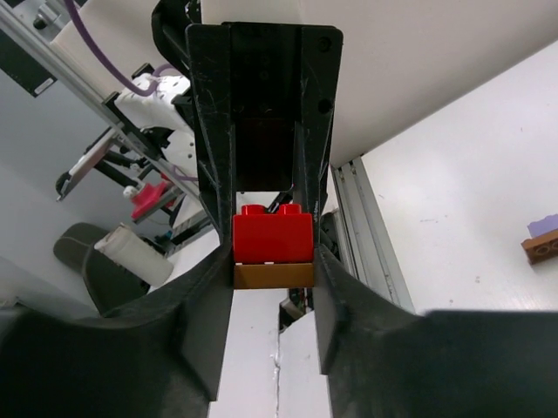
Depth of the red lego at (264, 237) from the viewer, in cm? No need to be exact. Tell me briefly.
About 14 centimeters.

